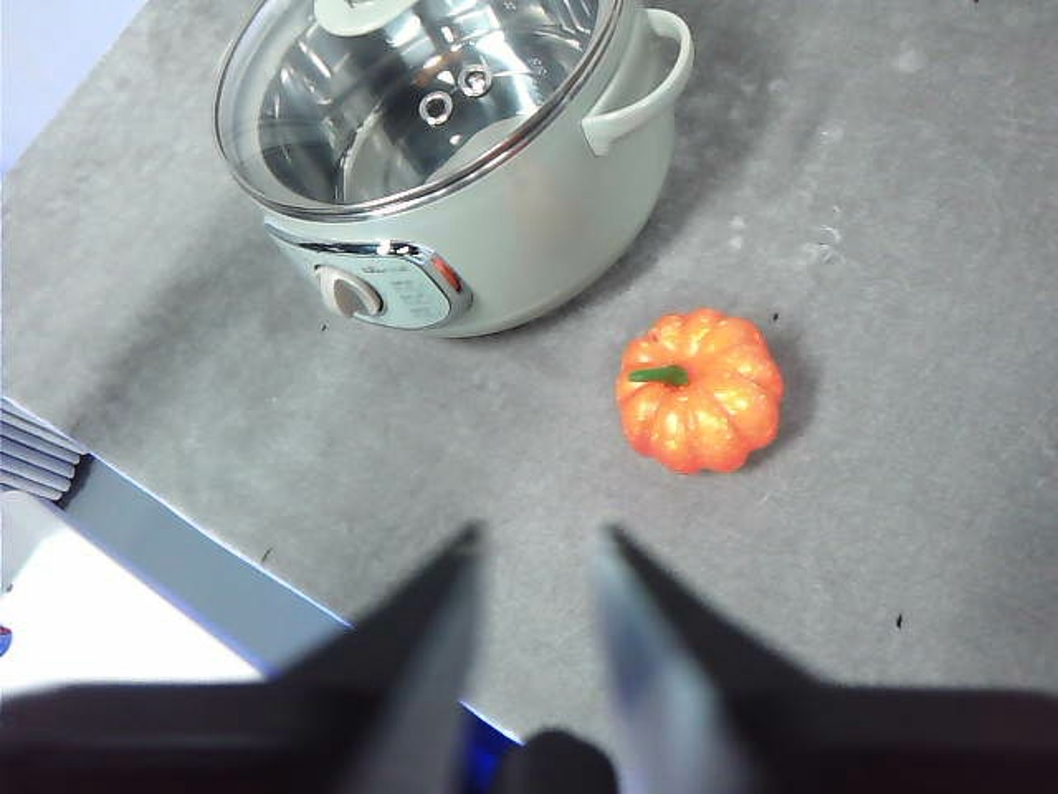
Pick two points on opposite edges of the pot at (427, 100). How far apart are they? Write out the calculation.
True size ≈ 24.1 cm
Endpoints: (230, 167), (667, 167)
Size in the image = 667 − 230 = 437 px
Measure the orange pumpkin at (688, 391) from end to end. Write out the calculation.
True size ≈ 8.0 cm
Endpoints: (615, 391), (782, 391)
Size in the image = 782 − 615 = 167 px
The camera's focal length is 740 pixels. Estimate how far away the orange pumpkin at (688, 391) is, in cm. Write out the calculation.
Depth = focal length × true size / size in the image = 740 × 8.0 / 167 = 35.4 cm
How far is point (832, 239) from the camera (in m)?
0.417
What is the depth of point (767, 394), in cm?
34.6
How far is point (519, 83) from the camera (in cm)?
49.5
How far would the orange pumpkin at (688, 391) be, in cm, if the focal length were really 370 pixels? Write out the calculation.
Depth = focal length × true size / size in the image = 370 × 8.0 / 167 = 17.7 cm
